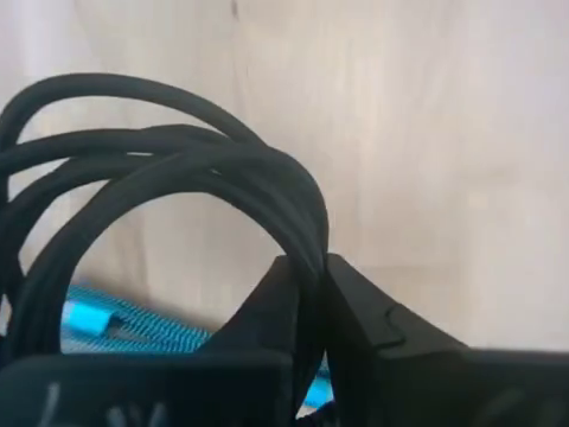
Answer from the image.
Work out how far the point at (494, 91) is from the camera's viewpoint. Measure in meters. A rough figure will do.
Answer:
0.16
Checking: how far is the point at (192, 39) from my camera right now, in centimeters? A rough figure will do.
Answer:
16
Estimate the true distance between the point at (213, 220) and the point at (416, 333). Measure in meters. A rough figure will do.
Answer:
0.12
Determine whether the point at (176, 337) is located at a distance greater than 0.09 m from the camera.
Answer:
yes
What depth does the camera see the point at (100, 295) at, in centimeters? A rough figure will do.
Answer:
17
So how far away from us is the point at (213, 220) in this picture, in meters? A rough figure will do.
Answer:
0.17
